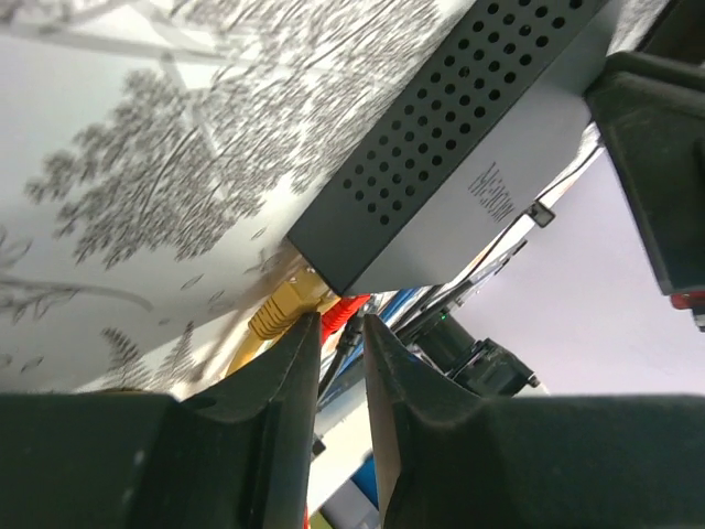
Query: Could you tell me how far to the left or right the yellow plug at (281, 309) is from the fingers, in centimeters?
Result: Left by 1.9 cm.
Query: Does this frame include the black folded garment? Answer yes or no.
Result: No.
